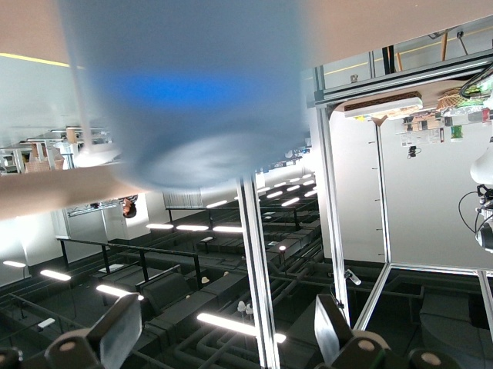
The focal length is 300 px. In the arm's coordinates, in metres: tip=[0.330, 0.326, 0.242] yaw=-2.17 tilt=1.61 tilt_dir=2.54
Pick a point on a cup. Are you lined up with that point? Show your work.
Cup: at (192, 92)
Spot straight below the gripper: (185, 17)
Error right in the picture ~ 0.000 m
Error up in the picture ~ 0.017 m (measured in the arm's xy plane; from this camera angle, the point appears below the landing spot)
Picture right, in the arm's axes = (cos(yaw), sin(yaw)) = (cos(-2.17), sin(-2.17)) = (-0.564, -0.826)
Picture up, in the arm's axes = (-sin(yaw), cos(yaw)) = (0.826, -0.564)
Move = error right * picture right + error up * picture up = 0.000 * (-0.564, -0.826) + 0.017 * (0.826, -0.564) = (0.014, -0.010) m
New position = tip + move = (0.330, 0.326) + (0.014, -0.010) = (0.344, 0.316) m
Distance to move = sqrt(0.014**2 + (-0.010)**2) = 0.017 m
Lined up (within 0.02 m)? 0.017 < 0.02, so yes
